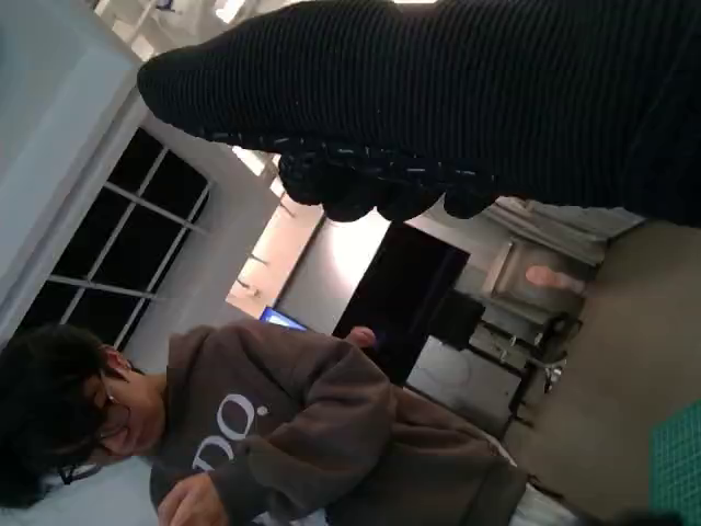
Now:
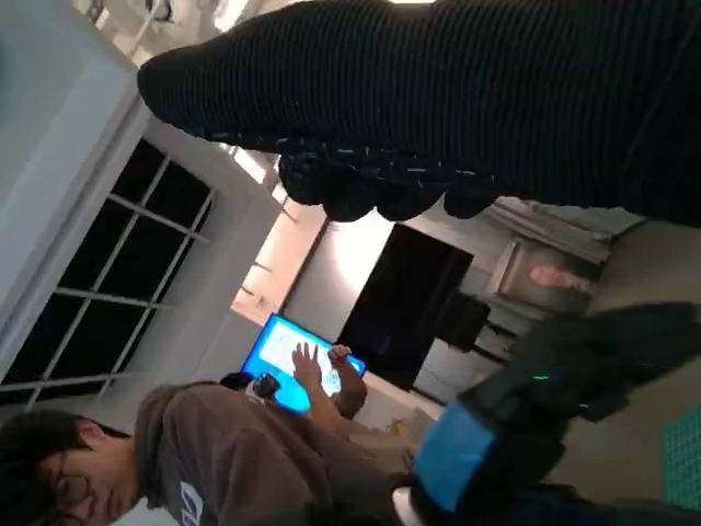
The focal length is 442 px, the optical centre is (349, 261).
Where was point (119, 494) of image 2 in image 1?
moved
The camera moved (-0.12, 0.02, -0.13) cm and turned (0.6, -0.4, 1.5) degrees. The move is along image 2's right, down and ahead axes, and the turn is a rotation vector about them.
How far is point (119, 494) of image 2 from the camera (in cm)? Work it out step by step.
Same point in image 1: it moved, so can't triangulate
Depth by eye ≈ 62.4 cm
